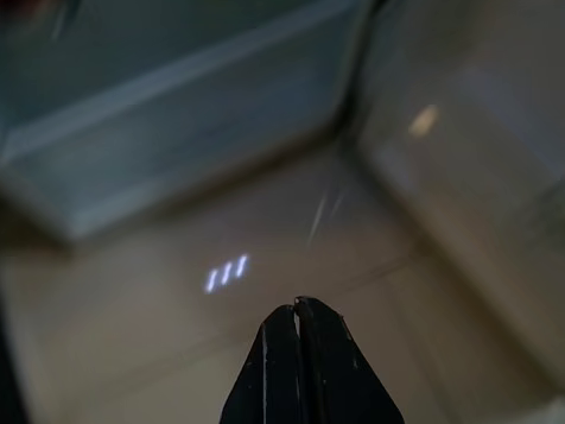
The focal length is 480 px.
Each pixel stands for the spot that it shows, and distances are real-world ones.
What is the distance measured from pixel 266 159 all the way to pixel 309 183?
9.6 centimetres

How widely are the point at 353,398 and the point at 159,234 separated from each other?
2.750 feet

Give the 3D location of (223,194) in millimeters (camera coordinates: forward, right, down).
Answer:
(910, -112, -33)

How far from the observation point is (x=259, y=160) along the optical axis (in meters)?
0.929

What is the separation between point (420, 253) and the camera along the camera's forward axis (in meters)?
0.855

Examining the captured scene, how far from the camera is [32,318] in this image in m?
0.809

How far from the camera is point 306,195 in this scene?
900mm

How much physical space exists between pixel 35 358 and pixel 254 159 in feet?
1.722

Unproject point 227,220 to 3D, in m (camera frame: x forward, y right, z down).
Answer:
(0.885, -0.103, 0.016)

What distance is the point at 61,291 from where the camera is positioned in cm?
83.1

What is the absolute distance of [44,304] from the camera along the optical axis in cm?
82.0

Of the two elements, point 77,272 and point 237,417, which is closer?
point 237,417

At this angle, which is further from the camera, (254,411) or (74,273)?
(74,273)

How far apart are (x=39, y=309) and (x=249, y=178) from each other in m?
0.445

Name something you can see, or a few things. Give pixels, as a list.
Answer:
- pale floor tiles [232,343]

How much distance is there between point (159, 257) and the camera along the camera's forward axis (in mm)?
860

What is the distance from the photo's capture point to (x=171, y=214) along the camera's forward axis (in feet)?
2.935
